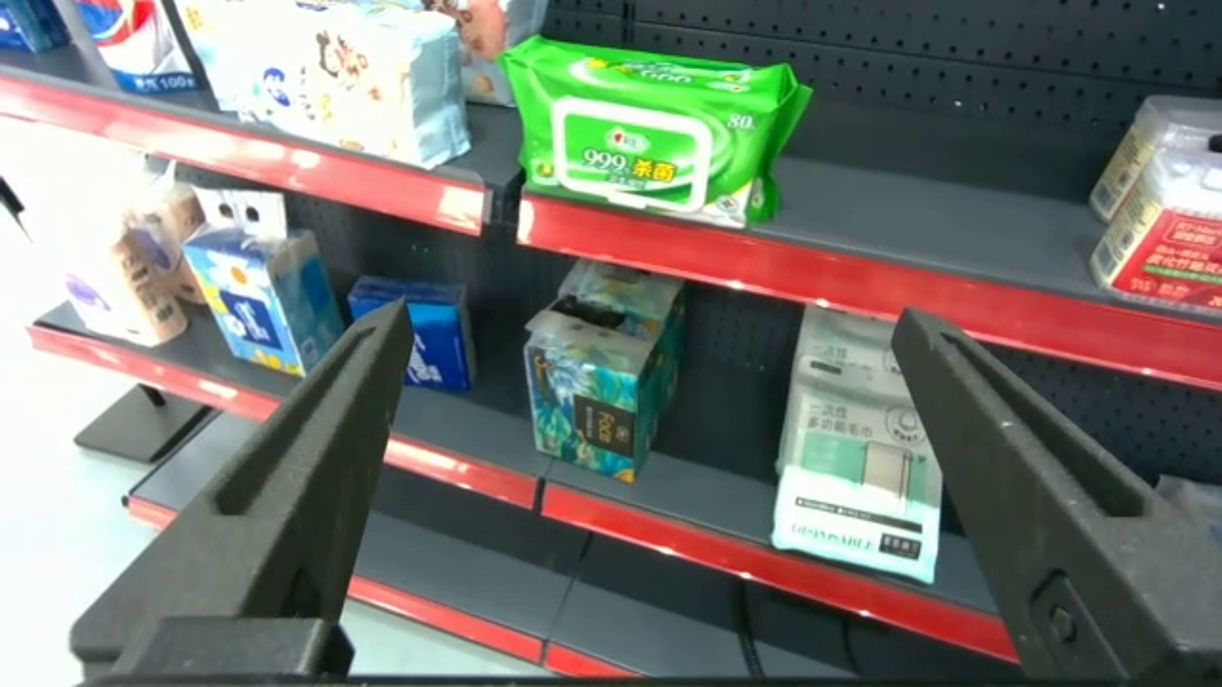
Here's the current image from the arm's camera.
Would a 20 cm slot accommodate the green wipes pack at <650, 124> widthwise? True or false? true
